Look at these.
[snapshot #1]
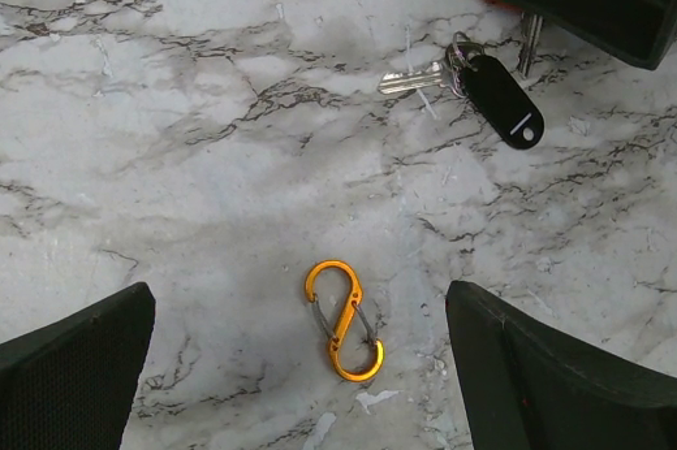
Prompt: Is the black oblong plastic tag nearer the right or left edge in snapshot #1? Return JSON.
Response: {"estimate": "right"}

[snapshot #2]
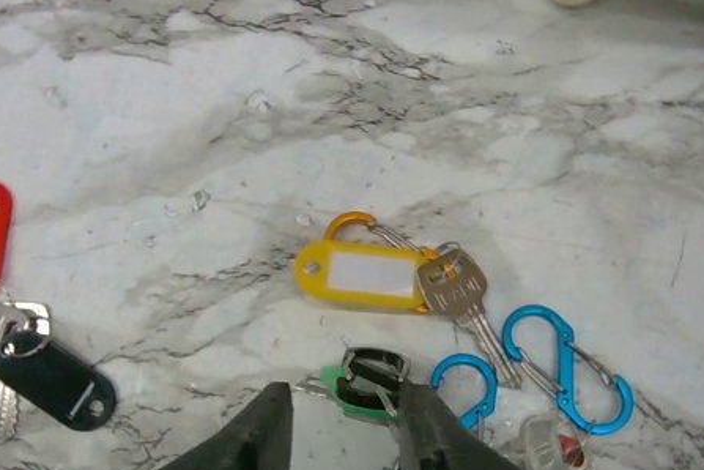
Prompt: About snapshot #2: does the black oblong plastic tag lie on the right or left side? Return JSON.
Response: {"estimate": "left"}

